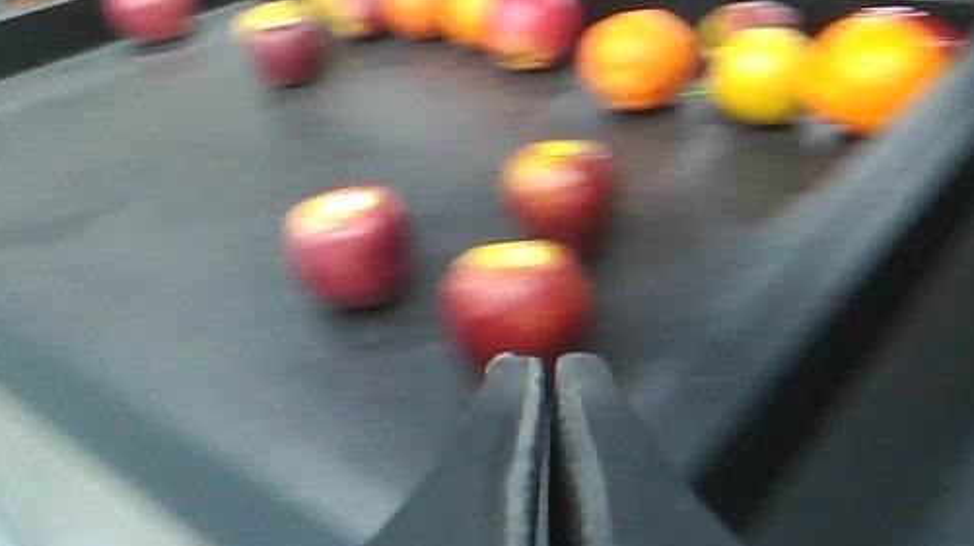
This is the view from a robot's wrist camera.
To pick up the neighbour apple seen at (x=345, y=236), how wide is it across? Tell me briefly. Roughly 7.8cm.
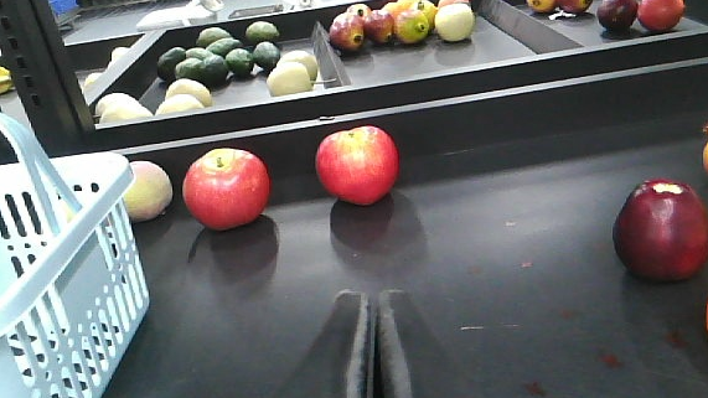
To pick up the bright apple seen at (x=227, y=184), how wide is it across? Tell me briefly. Roughly 9.8cm.
